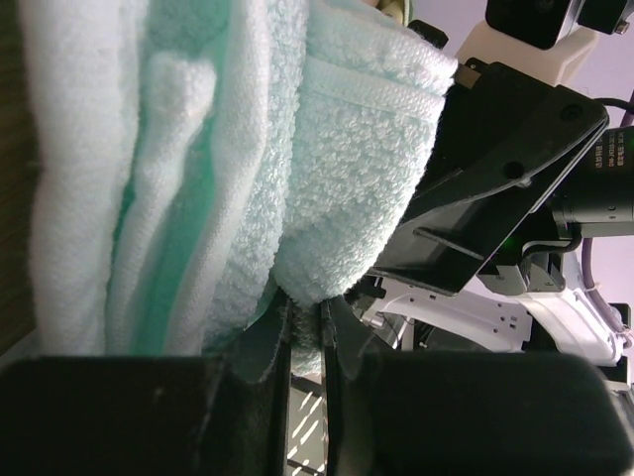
**How far does the camera sit from the surface at x=503, y=128? Roughly is fine. Reply in plain English.**
The range from the camera to the surface at x=503, y=128 is 16 cm.

**For this image, determine the depth of the surface at x=330, y=168. Roughly is fine. Reply in plain English.**
The camera sees the surface at x=330, y=168 at a depth of 12 cm.

**Estimate depth: the surface at x=387, y=292. Roughly is fine. Reply in plain English.**
The camera sees the surface at x=387, y=292 at a depth of 49 cm.

**Which one is more in the foreground, the surface at x=193, y=184 or the surface at x=259, y=440? Reply in plain English.**
Between the surface at x=193, y=184 and the surface at x=259, y=440, the one more in the foreground is the surface at x=259, y=440.

**Work out how far the surface at x=168, y=148 is from the camera's viewpoint. Roughly is fine. Reply in plain English.**
The surface at x=168, y=148 has a depth from the camera of 9 cm.

**What is the distance between the camera and the surface at x=296, y=18? Roughly is fine. Reply in plain English.**
The surface at x=296, y=18 appears at a camera distance of 9 cm.

